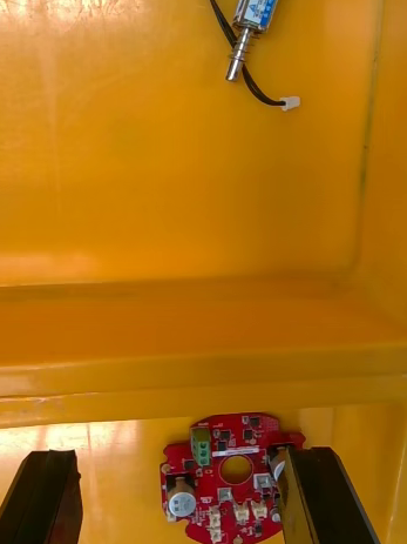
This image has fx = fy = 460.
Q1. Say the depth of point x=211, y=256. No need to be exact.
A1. 241 millimetres

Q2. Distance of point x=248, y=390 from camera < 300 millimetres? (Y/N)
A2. Y

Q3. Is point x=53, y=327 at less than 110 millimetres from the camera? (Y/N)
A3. N

